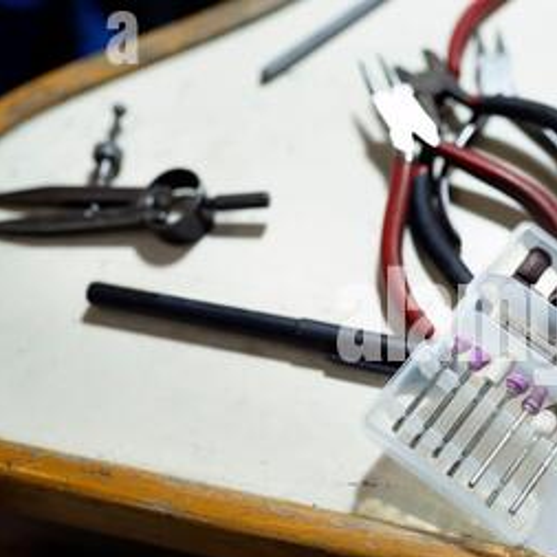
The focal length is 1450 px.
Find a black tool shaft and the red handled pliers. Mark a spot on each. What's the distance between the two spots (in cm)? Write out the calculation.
Black tool shaft: pixel (254, 324), depth ~ 56.1 cm
Red handled pliers: pixel (410, 168), depth ~ 59.1 cm
Gap across the image ~ 8.7 cm
Depth gap = 59.1 - 56.1 = 3.0 cm
Distance = sqrt(gap across the image**2 + depth gap**2) = sqrt(8.7**2 + 3.0**2) = 9.2 cm
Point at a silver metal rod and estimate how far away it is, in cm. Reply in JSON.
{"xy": [441, 408], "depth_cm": 52.4}
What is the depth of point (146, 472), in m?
0.534
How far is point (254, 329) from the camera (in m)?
0.562
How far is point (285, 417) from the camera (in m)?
0.549
